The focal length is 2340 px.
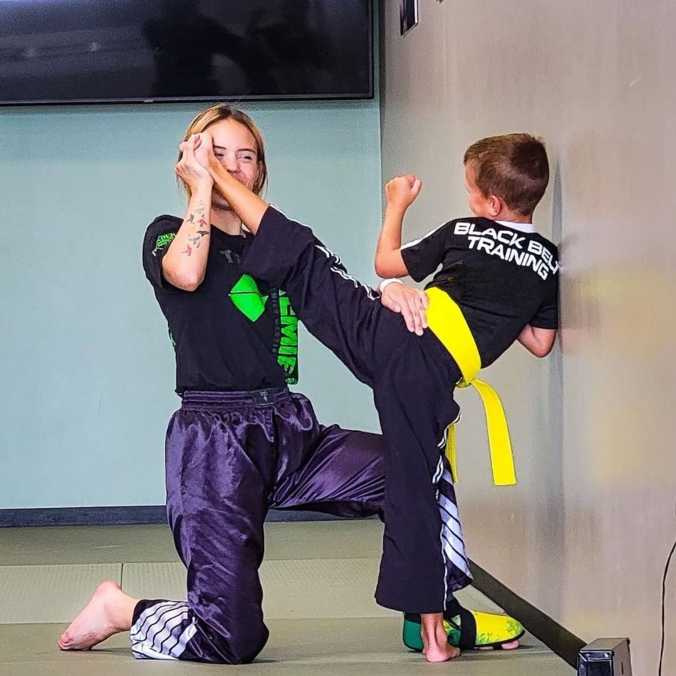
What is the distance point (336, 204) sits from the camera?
9.53 meters

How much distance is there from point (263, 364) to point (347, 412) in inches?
191

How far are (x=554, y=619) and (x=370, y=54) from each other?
4.51 meters

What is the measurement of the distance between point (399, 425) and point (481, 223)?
0.45 m

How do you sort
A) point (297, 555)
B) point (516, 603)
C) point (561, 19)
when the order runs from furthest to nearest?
point (297, 555) → point (516, 603) → point (561, 19)

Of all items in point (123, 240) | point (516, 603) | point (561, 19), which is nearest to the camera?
point (561, 19)

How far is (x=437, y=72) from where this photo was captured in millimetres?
7105

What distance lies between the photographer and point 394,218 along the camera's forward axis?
499 cm

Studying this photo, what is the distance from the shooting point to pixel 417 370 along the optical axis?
4.50m

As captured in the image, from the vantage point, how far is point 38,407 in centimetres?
942

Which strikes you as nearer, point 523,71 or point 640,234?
point 640,234

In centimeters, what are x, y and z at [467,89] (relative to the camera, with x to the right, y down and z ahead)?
(35, -67, 626)

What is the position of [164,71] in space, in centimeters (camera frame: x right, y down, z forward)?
(-67, -102, 898)

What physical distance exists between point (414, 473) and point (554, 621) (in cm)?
55

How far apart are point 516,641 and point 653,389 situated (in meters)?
1.41

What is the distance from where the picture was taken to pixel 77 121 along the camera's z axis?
9391 mm

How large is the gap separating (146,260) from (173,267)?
0.28 m

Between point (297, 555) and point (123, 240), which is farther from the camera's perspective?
point (123, 240)

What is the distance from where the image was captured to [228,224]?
4.88 m

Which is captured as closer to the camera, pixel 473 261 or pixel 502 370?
pixel 473 261

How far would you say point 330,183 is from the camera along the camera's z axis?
31.2 feet

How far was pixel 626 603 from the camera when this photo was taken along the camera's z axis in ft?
12.7

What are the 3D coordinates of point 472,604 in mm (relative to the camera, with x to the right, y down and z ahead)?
(339, 675, 5914)
